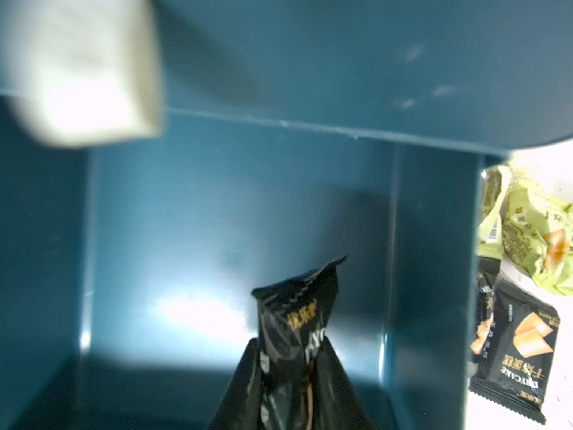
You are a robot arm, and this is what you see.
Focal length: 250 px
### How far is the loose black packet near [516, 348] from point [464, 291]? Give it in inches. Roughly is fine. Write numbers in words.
seven inches

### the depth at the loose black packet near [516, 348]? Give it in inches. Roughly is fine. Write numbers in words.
eight inches

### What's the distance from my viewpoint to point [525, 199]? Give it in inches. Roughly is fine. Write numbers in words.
eight inches

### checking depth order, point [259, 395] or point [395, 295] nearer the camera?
point [259, 395]

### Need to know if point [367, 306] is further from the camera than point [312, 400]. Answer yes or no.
yes

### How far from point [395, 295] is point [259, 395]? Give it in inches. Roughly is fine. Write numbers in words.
four inches

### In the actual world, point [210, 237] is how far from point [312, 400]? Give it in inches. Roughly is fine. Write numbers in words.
three inches

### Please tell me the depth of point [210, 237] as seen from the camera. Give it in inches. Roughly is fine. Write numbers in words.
five inches

